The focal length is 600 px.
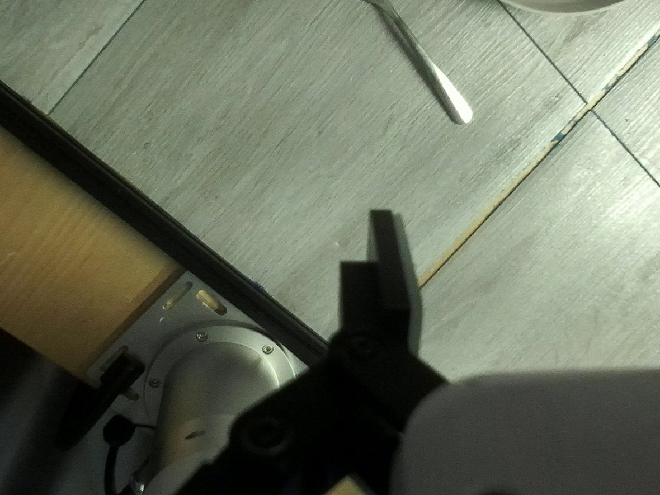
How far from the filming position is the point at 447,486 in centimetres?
6.9

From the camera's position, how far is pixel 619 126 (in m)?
0.51

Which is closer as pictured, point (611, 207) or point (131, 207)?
point (131, 207)

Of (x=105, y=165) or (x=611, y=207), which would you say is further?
(x=611, y=207)

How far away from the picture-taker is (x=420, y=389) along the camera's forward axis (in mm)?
97

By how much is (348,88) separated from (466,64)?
3.77 inches

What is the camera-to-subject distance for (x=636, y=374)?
81 mm

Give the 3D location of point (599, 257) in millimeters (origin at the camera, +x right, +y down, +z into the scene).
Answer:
(240, 8, 539)

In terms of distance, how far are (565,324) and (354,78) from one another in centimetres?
29.6

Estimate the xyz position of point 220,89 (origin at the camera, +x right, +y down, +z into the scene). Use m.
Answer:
(-0.082, -0.118, 0.449)

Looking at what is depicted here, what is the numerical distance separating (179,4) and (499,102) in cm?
25.6

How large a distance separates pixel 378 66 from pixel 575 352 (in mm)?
321

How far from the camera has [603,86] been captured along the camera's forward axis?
49.3 centimetres

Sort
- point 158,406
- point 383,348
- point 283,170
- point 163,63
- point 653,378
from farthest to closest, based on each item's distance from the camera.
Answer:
1. point 158,406
2. point 283,170
3. point 163,63
4. point 383,348
5. point 653,378

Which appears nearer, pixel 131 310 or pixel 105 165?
pixel 105 165

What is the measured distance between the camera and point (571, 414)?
7.5cm

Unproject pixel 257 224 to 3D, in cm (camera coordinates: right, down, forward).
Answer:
(-5.8, -1.8, 48.4)

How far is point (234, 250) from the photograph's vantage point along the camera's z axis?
48.8 centimetres

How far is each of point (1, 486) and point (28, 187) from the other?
15.93 inches

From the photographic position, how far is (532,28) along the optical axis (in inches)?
18.52

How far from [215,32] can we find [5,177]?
0.622 feet

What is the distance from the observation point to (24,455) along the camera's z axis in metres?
0.73

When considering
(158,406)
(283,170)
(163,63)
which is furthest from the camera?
(158,406)
